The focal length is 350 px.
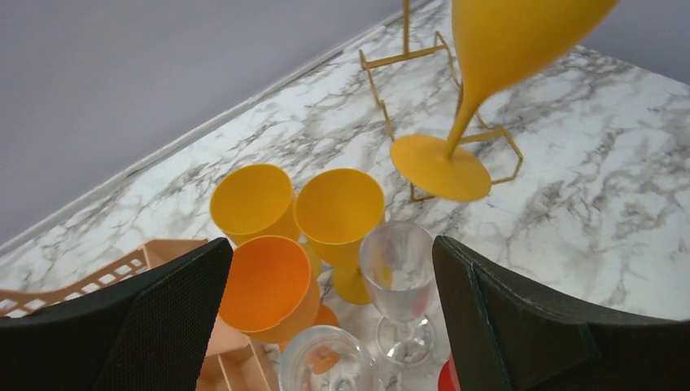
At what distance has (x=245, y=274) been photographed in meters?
0.321

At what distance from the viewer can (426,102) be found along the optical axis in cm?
62.5

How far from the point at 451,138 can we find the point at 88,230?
603mm

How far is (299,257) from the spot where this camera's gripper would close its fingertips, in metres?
0.171

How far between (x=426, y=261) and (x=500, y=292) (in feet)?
0.535

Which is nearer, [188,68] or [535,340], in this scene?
[535,340]

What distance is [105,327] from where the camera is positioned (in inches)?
2.79

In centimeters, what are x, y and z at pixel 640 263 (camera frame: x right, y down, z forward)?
(34.4, 7.5, 40.9)

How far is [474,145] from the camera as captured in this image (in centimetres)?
55.1

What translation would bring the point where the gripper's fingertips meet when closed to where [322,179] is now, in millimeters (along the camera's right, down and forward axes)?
(-18, -38, 195)

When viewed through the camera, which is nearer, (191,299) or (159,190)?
(191,299)

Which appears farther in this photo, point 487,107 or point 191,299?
point 487,107

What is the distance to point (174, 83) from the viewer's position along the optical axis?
24.06 inches

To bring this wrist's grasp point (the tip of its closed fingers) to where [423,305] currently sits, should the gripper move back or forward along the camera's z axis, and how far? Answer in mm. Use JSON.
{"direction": "forward", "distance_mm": 100}

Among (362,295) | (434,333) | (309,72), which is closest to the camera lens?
(434,333)

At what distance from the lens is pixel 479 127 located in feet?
1.873

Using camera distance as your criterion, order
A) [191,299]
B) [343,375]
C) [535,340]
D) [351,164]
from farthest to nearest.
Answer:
[351,164] > [343,375] > [191,299] > [535,340]

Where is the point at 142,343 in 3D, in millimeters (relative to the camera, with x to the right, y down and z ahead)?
(-49, 34, 84)

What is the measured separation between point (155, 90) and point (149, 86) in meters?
0.011

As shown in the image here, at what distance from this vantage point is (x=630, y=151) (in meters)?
0.501

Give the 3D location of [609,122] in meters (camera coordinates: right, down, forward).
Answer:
(0.402, -0.118, 0.537)

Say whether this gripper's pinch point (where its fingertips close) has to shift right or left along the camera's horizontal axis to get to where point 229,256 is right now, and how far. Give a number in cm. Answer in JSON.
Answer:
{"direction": "left", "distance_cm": 4.2}

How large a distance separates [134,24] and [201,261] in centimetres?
56.3

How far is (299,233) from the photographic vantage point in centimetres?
36.5

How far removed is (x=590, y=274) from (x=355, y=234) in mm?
286

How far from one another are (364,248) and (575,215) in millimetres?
360

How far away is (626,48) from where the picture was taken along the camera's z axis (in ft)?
2.062
